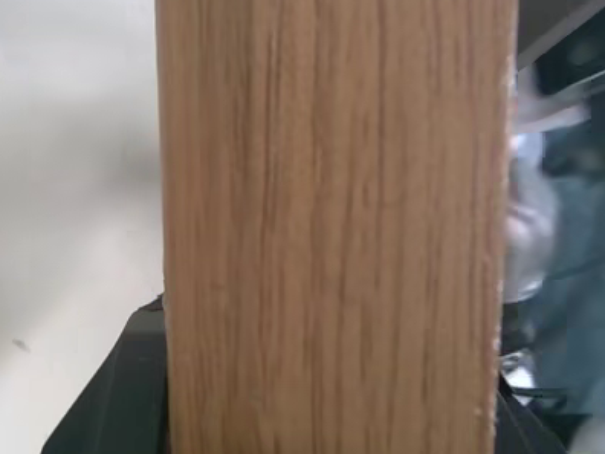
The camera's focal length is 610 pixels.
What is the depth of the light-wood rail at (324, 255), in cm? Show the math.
Actual size ≈ 3.4 cm
Opposite edges: (165, 255), (501, 255)
Size in pixels = 501 − 165 = 336 px
Distance from the camera = focal length × actual size ÷ size in pixels = 610 × 3.4 ÷ 336 = 6.2 cm
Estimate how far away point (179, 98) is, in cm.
6.1
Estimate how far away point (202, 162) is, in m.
0.060
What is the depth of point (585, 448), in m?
0.360
